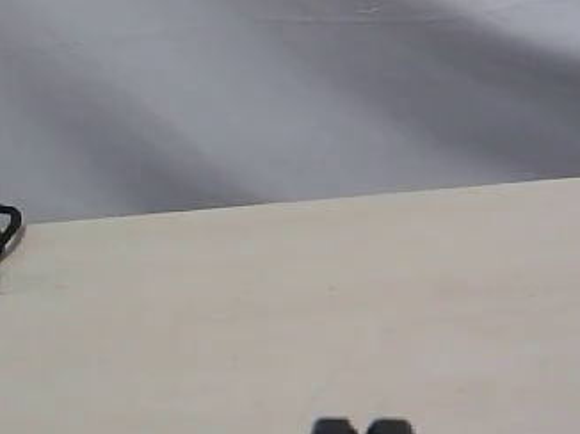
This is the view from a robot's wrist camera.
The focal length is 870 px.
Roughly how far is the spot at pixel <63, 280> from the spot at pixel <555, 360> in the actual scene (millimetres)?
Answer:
347 millimetres
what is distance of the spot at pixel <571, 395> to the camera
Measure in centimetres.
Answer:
43.8 centimetres
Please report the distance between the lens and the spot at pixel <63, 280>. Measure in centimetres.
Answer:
62.9 centimetres
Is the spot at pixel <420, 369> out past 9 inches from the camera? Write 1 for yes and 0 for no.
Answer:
1
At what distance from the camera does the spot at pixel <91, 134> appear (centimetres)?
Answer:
102.7 centimetres
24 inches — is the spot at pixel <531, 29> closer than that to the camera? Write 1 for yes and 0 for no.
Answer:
0
